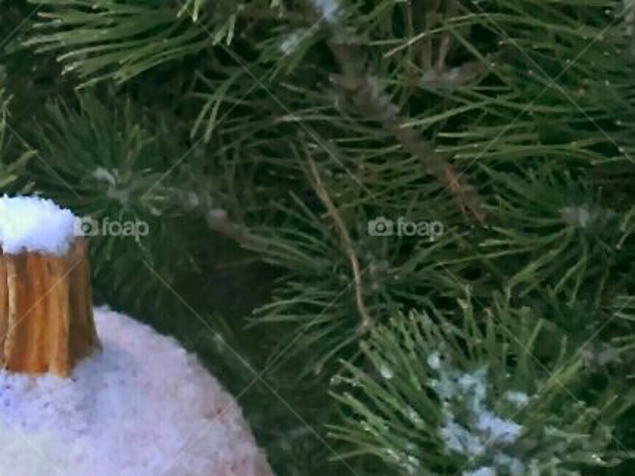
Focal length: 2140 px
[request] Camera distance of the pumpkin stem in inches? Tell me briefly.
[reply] Around 31.2 in.
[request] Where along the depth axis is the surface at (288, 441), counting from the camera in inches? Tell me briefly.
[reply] The surface at (288, 441) sits about 36.8 in away.
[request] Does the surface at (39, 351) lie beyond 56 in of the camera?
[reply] No.
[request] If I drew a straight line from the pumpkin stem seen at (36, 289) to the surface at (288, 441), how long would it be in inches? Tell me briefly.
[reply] That's roughly 7.6 in.
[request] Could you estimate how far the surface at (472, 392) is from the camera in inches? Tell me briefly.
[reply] The depth is 29.7 in.
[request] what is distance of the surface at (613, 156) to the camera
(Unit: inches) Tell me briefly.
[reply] 31.1 in from the camera.
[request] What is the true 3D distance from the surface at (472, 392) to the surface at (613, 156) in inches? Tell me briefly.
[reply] My estimate is 4.2 in.
